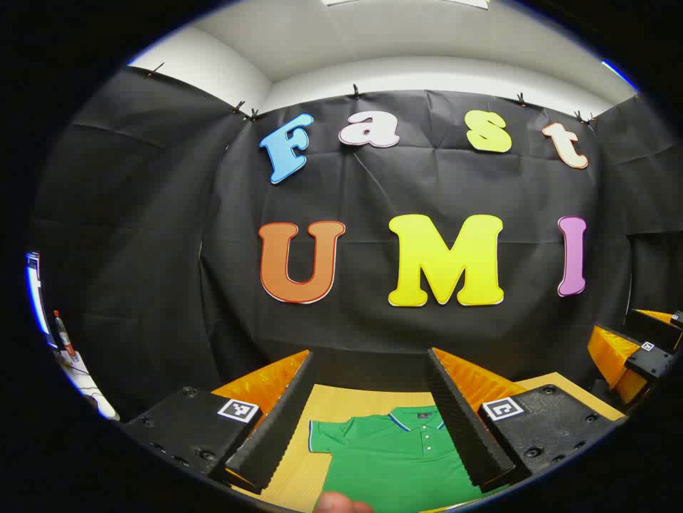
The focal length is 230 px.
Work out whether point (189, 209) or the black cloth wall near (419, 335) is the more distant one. Point (189, 209), by depth.
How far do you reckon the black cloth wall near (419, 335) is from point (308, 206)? About 583 mm, straight-line.
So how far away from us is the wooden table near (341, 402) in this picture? About 532 mm from the camera.
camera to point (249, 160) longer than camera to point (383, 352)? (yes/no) Yes.
